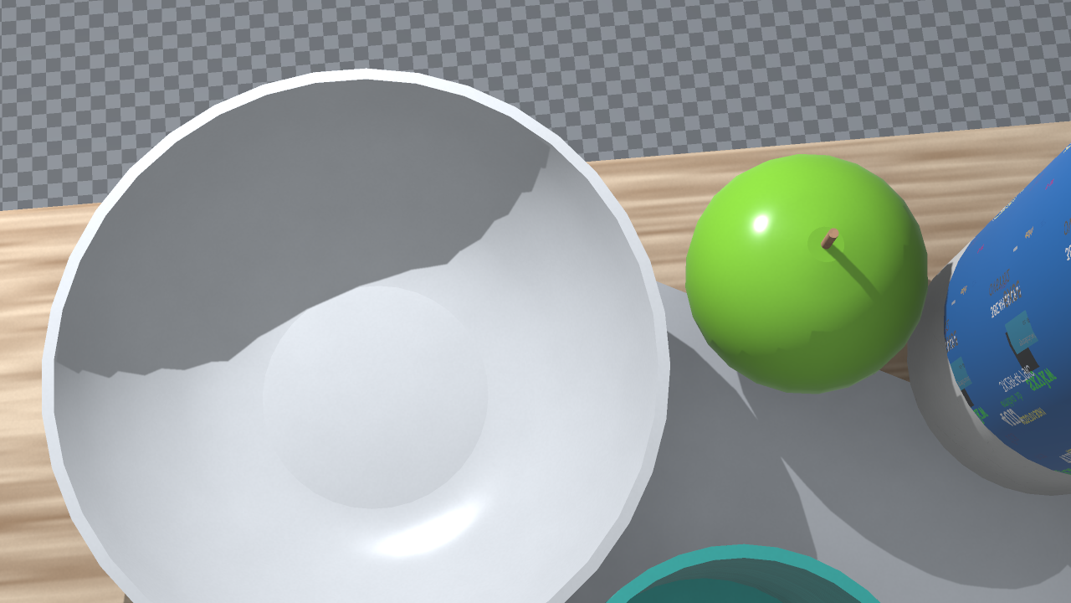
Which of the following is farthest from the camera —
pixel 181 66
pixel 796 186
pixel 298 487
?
pixel 181 66

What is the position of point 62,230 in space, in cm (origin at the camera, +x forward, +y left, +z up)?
(44.0, 13.8, 2.1)

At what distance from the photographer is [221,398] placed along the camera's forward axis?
0.420 m

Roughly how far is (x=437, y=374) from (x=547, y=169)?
0.223ft

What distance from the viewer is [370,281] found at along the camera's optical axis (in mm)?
430

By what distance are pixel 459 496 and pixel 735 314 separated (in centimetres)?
9.3

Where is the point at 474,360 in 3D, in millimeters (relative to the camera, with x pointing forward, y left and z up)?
(425, 17, -17)

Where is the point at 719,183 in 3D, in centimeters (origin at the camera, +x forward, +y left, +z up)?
(44.3, -5.4, 3.5)

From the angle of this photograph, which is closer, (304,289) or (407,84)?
(407,84)

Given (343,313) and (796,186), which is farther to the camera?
(343,313)

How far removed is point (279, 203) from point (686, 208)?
0.118 m

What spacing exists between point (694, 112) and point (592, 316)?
1028mm

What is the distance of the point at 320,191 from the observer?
1.384ft

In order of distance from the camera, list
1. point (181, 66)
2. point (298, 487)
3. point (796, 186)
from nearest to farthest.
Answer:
point (796, 186) → point (298, 487) → point (181, 66)

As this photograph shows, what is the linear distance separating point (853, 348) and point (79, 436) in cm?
19.7

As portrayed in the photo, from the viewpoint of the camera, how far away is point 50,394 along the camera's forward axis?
375 millimetres

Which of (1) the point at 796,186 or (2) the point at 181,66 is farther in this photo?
(2) the point at 181,66

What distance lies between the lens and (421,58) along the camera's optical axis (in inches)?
56.05

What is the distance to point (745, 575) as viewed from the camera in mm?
384

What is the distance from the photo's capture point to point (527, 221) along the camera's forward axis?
415 millimetres

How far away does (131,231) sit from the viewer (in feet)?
1.302

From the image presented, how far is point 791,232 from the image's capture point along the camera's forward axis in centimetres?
37.7

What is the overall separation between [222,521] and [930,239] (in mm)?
216
